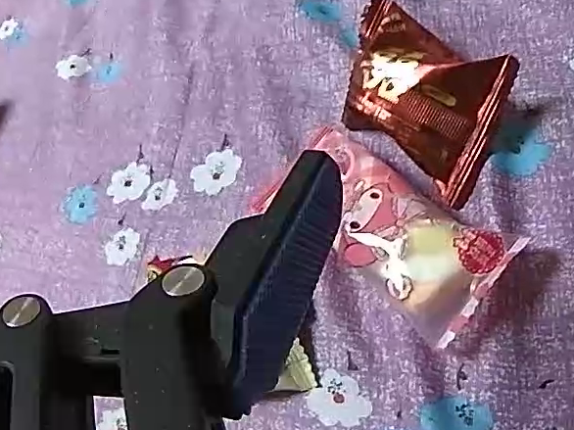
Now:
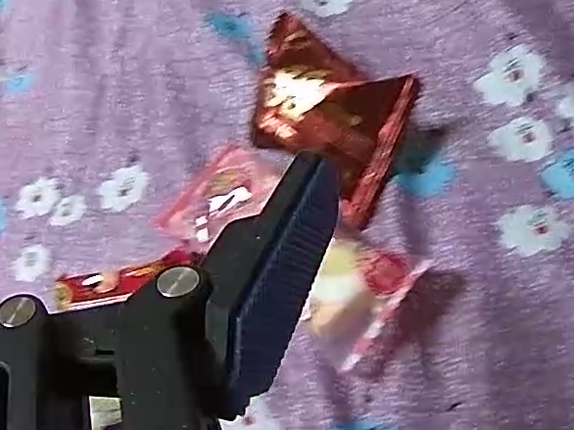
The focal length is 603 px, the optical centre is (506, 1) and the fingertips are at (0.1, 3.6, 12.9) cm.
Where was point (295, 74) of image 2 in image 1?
[390, 57]
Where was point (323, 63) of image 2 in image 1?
[418, 45]
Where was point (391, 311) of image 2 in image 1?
[486, 290]
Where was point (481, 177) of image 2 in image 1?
out of view
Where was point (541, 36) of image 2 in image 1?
out of view
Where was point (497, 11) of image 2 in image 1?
out of view
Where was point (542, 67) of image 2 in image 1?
out of view
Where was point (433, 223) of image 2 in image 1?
[528, 202]
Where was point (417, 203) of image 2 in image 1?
[513, 182]
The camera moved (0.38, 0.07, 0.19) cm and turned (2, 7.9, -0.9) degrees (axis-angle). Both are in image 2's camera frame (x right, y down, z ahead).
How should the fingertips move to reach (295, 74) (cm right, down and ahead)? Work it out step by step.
In image 1: (390, 57)
Lens distortion: small
With the camera's turn undone = (390, 57) rotated by (-2, -7.9, 0.9) degrees = (299, 78)
Shift in x = 299 − 295 = 4 px, too small to triangulate
Depth by eye ≈ 19.4 cm
Right of the camera ≈ -7.1 cm
Down from the camera ≈ 2.5 cm
Offset = (right, down, depth) − fingertips = (-7.1, 2.5, 19.4) − (0.1, 3.6, 12.9) = (-7.2, -1.1, 6.5) cm
Between the fingers? no
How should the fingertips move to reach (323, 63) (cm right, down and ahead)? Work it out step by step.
In image 1: (418, 45)
Lens distortion: small
With the camera's turn undone = (418, 45) rotated by (-2, -7.9, 0.9) degrees = (329, 66)
Shift in x = 329 − 323 = 6 px, too small to triangulate
Depth by eye ≈ 20.3 cm
Right of the camera ≈ -6.4 cm
Down from the camera ≈ 2.2 cm
Offset = (right, down, depth) − fingertips = (-6.4, 2.2, 20.3) − (0.1, 3.6, 12.9) = (-6.5, -1.4, 7.4) cm
Between the fingers? no
